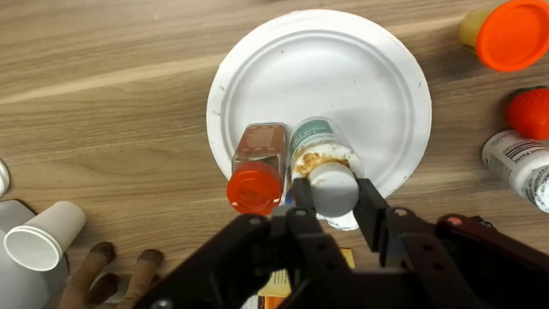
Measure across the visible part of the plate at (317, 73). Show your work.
True size ≈ 20.8 cm
Edges: (211, 87), (431, 111)
Size in pixels = √((431 - 211)² + (111 - 87)²) = 221 px
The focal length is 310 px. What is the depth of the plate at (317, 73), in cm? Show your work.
Depth = focal length · true size / size in pixels = 310 · 20.8 / 221 = 29.2 cm
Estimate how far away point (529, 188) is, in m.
0.261
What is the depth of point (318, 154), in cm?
17.5
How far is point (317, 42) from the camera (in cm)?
29.1
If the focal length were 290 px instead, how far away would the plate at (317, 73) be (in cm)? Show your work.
Depth = focal length · true size / size in pixels = 290 · 20.8 / 221 = 27.3 cm
